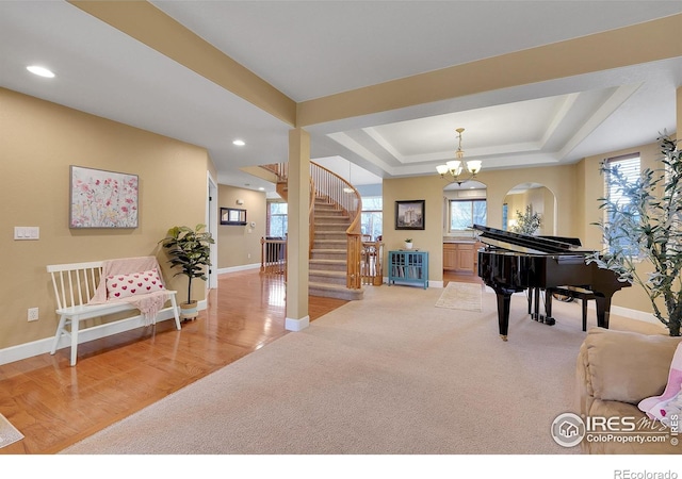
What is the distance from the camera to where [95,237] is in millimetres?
3049

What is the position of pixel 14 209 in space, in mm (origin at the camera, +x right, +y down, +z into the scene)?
(-2951, -274, 2482)

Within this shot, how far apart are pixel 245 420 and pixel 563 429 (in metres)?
1.90

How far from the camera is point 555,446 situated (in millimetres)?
1508

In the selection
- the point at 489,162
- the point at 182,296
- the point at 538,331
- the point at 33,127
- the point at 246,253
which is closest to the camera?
the point at 33,127

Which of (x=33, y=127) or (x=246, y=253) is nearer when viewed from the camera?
(x=33, y=127)

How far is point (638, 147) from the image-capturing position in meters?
3.89

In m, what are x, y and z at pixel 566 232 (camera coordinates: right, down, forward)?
(4.16, -0.13, 5.07)

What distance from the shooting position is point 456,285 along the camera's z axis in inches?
243

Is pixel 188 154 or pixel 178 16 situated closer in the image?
pixel 178 16

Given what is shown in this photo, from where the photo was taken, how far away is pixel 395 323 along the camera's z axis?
142 inches

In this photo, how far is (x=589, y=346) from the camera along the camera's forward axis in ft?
4.21

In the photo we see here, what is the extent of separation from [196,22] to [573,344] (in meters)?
4.56

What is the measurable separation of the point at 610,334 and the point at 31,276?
4392mm

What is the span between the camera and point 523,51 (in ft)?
7.42

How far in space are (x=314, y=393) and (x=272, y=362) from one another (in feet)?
2.11

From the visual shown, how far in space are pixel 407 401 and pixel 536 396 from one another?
3.14ft

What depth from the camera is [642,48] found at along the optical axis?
198cm

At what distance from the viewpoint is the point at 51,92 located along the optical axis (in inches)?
97.7

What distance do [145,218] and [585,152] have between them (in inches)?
256

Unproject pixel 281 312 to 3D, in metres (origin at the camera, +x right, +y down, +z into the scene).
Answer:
(-0.87, 1.07, 4.04)

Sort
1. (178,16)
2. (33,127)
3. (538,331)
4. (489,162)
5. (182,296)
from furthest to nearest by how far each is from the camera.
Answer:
(489,162) > (182,296) > (538,331) > (33,127) > (178,16)
